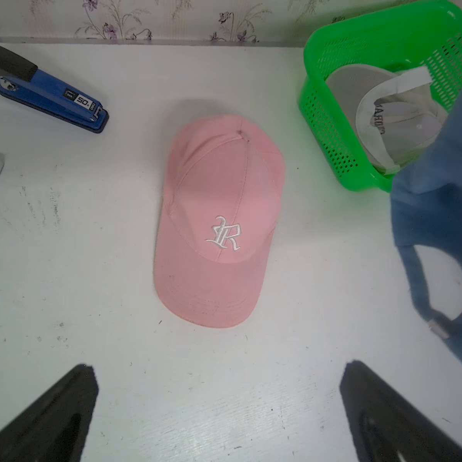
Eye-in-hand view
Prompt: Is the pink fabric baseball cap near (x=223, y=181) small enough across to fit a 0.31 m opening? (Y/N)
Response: Y

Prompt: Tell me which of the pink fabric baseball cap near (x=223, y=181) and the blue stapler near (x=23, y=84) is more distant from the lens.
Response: The blue stapler

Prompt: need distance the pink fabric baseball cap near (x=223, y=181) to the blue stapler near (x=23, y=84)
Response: ~295 mm

